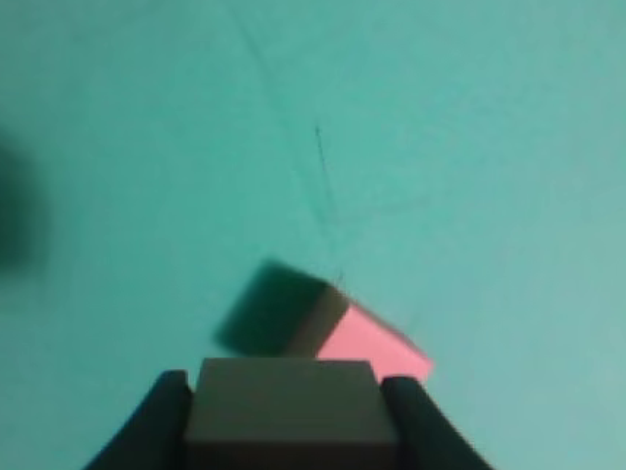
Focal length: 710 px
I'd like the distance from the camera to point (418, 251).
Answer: Point (418, 251) lies at roughly 229 millimeters from the camera.
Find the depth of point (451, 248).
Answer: Measured from the camera, point (451, 248) is 231 millimeters away.
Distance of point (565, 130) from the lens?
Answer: The estimated depth of point (565, 130) from the camera is 232 millimeters.
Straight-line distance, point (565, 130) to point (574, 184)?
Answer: The Euclidean distance from point (565, 130) to point (574, 184) measures 18 millimeters.
